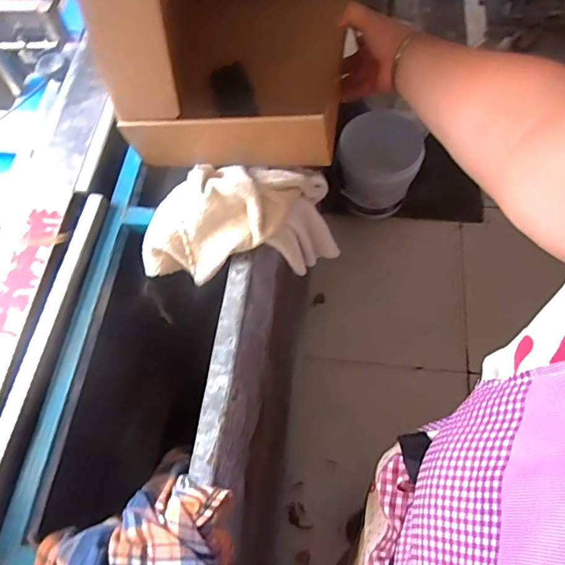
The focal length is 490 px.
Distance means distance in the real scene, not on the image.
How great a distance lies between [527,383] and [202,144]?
47.5 cm

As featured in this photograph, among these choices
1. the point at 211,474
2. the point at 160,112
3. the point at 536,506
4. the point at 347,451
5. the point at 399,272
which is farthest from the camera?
the point at 399,272

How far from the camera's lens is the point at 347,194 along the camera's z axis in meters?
1.616

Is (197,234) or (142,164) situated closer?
(197,234)

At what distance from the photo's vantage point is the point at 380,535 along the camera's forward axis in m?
0.473

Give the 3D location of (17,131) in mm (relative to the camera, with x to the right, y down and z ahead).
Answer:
(-601, -344, 1108)

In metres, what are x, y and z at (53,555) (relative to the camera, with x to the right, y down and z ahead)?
(-0.214, 0.255, 0.455)

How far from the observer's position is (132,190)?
63.9cm

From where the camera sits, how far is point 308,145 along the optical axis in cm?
58.6

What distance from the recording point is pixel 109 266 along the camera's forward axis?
23.56 inches

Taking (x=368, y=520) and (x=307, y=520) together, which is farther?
(x=307, y=520)

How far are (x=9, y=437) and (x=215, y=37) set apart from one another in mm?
721

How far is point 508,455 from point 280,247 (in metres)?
0.363

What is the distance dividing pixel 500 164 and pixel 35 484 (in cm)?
53.5

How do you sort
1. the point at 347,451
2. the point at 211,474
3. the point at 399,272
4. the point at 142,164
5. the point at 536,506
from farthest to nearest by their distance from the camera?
the point at 399,272
the point at 347,451
the point at 142,164
the point at 211,474
the point at 536,506

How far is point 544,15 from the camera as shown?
5.955 ft

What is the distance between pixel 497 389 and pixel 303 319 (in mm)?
1245

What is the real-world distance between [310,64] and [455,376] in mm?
989

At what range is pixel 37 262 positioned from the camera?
580 mm

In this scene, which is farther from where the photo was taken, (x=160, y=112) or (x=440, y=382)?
(x=440, y=382)

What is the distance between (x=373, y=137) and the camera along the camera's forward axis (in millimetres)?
1471

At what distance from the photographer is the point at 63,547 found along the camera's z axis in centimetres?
45.5

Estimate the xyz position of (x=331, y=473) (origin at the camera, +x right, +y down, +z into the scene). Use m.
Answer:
(0.135, 0.532, 1.358)
